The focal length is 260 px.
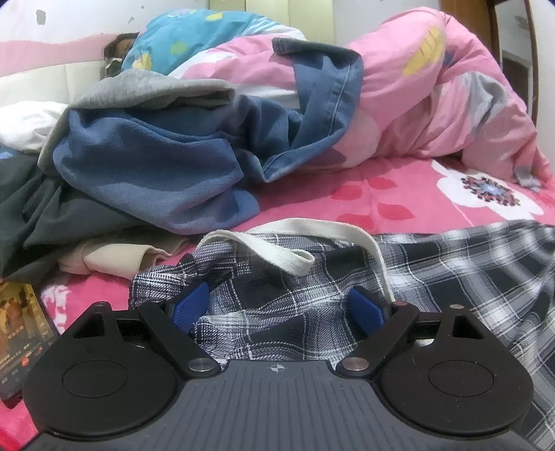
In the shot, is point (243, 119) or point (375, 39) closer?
point (243, 119)

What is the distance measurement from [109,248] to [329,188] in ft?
0.925

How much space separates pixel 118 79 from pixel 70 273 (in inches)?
6.95

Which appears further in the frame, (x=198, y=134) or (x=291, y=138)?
(x=291, y=138)

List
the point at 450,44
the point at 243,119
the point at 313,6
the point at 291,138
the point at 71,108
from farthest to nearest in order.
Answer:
the point at 313,6
the point at 450,44
the point at 291,138
the point at 243,119
the point at 71,108

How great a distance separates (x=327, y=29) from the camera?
1.583 m

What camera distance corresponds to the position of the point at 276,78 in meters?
0.339

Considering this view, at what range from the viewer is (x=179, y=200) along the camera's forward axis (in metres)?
0.207

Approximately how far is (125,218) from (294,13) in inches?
85.43

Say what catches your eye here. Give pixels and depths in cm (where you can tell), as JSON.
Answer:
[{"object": "pink quilt", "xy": [433, 104], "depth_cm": 44.0}, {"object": "white drawstring", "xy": [270, 252]}, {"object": "plaid garment", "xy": [433, 274]}, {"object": "pink bedsheet", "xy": [398, 194], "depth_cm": 33.6}]

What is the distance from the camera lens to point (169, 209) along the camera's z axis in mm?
201

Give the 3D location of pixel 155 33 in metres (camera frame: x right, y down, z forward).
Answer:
(-0.389, -0.619, 0.583)

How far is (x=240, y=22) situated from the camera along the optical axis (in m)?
0.634

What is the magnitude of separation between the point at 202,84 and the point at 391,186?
29.2cm

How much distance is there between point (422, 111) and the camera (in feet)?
1.438

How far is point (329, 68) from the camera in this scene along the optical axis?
30.0cm

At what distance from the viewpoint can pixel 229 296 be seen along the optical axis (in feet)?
0.451

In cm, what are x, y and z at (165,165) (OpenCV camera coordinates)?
(-9.3, -5.2, 19.6)
